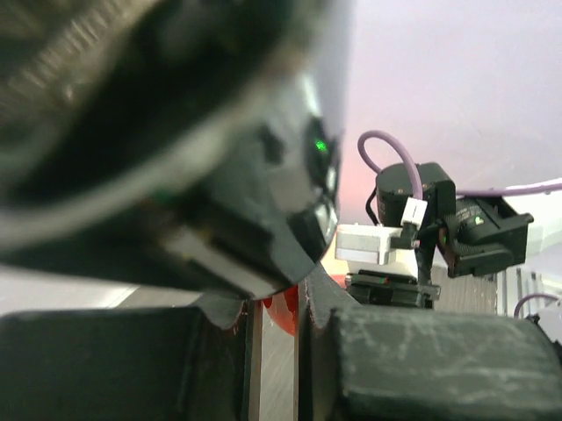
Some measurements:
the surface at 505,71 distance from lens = 24.4in.
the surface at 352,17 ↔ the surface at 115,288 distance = 29.6in.
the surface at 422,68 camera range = 26.7in.
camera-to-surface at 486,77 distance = 25.1in.
